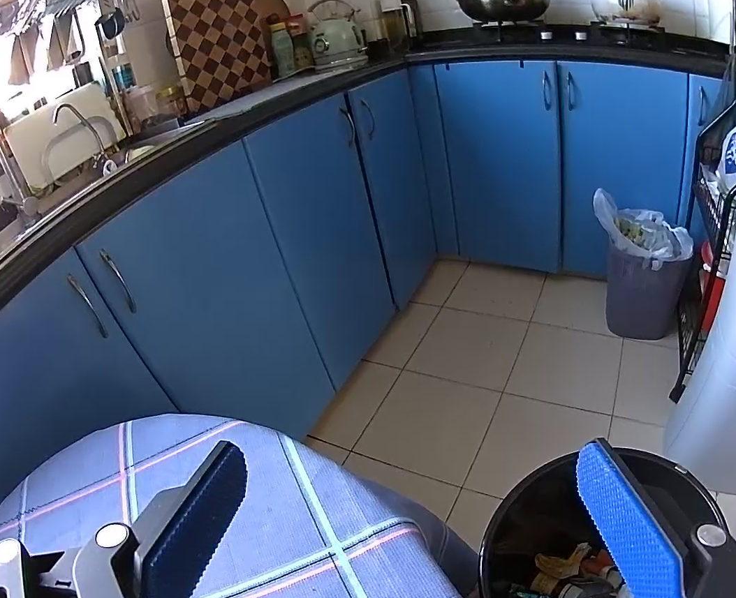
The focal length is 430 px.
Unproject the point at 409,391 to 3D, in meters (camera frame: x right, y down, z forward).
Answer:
(0.110, 0.247, 1.129)

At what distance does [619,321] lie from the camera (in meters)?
1.092

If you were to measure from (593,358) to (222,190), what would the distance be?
3.306 feet

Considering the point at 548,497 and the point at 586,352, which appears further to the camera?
the point at 586,352

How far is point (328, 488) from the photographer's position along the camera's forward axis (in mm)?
289

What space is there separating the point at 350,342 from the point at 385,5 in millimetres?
1240

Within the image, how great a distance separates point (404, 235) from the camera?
132.5 cm

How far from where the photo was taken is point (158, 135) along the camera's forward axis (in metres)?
0.855

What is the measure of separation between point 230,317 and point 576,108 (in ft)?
3.351

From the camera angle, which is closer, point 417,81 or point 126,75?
point 126,75

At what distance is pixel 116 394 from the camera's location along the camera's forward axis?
58.8cm

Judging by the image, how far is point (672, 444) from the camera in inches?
29.15

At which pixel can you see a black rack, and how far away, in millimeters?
(713, 276), 643 millimeters

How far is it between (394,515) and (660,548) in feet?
0.747

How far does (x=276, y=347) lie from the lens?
0.913m

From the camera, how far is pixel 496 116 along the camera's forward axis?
114.1 cm

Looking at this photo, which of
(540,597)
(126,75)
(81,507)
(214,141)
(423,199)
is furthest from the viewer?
(423,199)

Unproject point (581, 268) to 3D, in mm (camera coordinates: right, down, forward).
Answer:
(699, -112, 1298)
